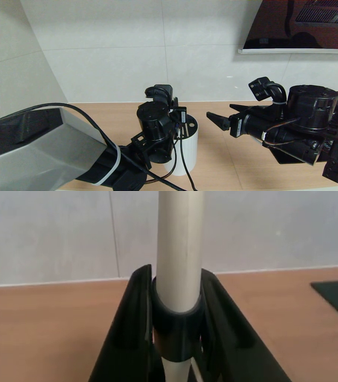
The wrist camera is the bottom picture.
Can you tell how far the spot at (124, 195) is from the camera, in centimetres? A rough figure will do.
55 cm.

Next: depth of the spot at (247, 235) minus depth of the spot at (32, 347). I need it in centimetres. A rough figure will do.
Around 22 cm deeper.

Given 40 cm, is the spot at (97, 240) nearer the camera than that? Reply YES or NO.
NO

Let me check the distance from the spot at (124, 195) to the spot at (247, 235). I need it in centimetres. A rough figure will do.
Estimated: 34 cm.

